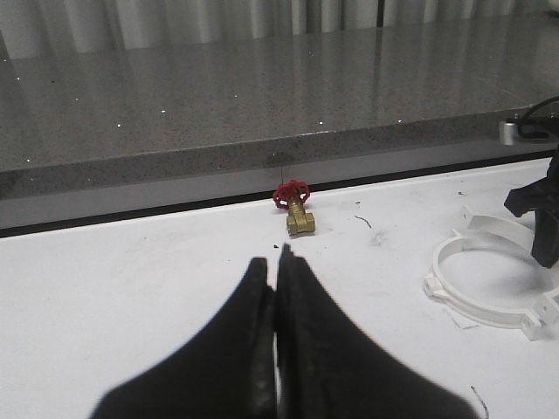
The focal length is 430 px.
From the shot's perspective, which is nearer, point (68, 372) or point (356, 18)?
point (68, 372)

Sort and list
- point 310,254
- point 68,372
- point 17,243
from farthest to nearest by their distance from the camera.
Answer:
point 17,243, point 310,254, point 68,372

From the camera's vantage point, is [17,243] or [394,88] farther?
[394,88]

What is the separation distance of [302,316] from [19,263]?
0.549 m

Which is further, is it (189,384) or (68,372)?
(68,372)

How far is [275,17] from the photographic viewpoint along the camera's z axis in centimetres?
112.3

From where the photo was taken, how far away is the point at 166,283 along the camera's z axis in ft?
1.598

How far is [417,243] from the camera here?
52.3 cm

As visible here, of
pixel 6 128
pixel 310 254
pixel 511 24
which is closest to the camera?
pixel 310 254

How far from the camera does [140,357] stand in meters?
0.403

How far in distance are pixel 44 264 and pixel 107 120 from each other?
0.809ft

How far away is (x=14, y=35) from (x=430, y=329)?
108.9cm

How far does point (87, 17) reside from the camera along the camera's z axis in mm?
1023

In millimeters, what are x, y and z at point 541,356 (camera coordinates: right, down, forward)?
(230, 147, 381)

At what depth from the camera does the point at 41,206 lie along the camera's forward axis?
0.575 metres

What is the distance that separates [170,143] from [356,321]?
0.336 metres

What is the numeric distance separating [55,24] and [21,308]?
0.812m

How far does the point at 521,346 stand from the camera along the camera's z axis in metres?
0.390

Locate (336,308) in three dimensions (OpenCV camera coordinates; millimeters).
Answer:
(12, 26, 93)

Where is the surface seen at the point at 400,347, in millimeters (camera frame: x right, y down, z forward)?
(111, 145, 397)

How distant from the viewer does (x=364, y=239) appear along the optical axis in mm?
537

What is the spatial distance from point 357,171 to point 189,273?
29.2 cm

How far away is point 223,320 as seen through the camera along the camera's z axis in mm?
88
